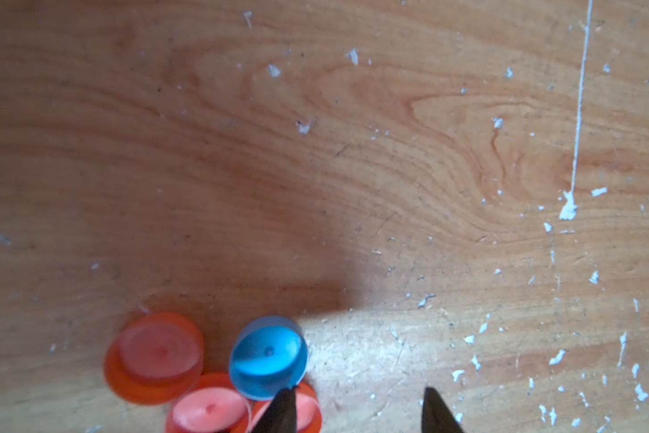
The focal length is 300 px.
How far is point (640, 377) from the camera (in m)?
0.19
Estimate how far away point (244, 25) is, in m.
0.09
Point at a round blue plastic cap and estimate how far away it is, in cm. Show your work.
Position in the image: (271, 350)
Opposite edges: (230, 358), (307, 358)
Size in the image = 307 − 230 = 77 px
True size ≈ 2.6 cm
Depth = focal length × true size ÷ size in the image = 300 × 2.6 ÷ 77 = 10.1 cm
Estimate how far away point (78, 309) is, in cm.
8.9
